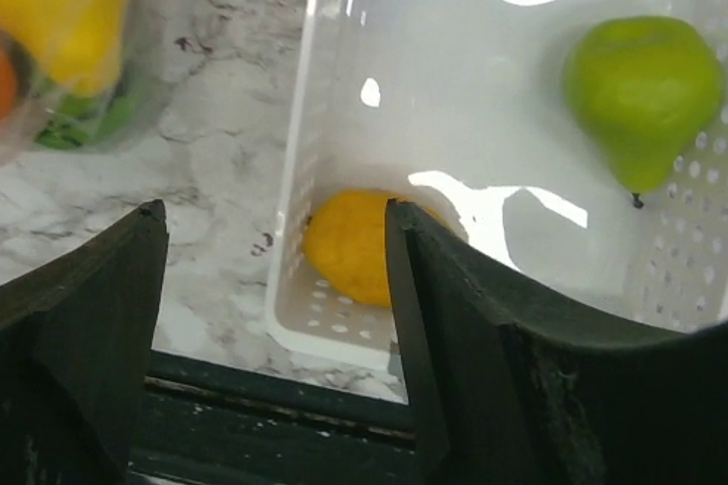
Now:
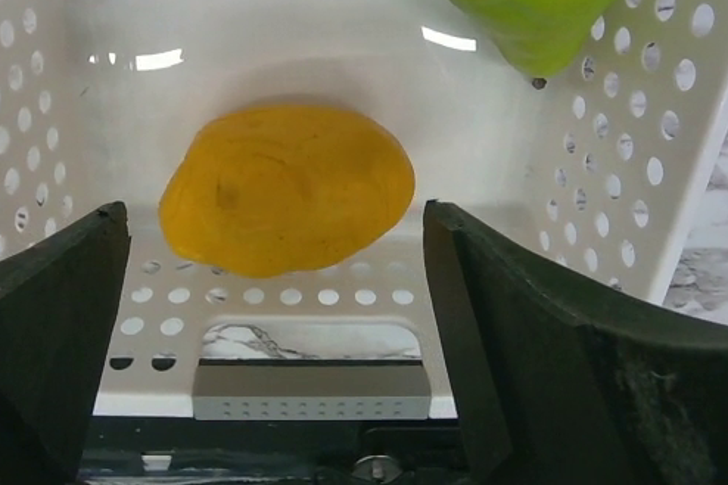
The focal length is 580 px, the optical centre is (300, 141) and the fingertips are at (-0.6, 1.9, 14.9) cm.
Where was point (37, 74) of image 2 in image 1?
[317, 140]
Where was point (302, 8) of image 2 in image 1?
[480, 133]
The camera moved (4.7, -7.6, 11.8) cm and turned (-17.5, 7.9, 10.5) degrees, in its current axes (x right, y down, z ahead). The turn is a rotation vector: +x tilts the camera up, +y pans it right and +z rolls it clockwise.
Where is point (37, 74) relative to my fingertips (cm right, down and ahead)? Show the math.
In image 1: (317, 140)
Lens distortion: small
With the camera's turn undone = (317, 140) rotated by (17.5, -7.9, -10.5) degrees = (218, -38)
Disparity in x = 218 - 37 = 181 px
Pixels from centre = 218 - 300 = -82 px
Depth = (focal length * move right - pixels from centre * move ahead) / disparity = (580 * 4.7 - (-82) * 11.8) / 181 = (2726 - (-967.6)) / 181 = 3693.6 / 181 = 20.4 cm
Right of the camera = (x - centre x) * depth / focal length = (37 - 300) * 20.4 / 580 = -9.3 cm
Down from the camera = (y - centre y) * depth / focal length = (74 - 141) * 20.4 / 580 = -2.4 cm
Offset = (right, down, depth) - fingertips = (-9.3, -2.4, 20.4) - (-0.6, 1.9, 14.9) = (-8.7, -4.3, 5.5) cm
Between the fingers? no
